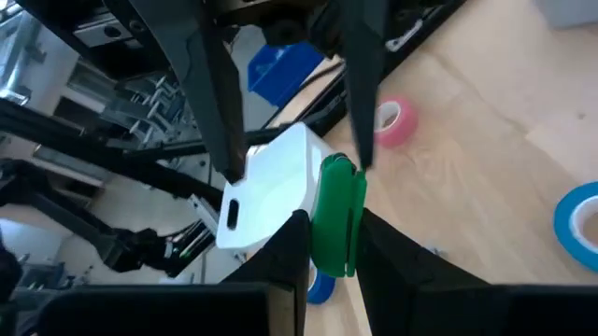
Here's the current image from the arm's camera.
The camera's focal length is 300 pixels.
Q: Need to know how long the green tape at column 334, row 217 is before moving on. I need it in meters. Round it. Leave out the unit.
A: 0.04
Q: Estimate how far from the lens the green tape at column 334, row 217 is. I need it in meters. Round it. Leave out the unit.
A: 0.10
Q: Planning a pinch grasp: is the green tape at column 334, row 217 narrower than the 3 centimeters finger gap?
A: Yes
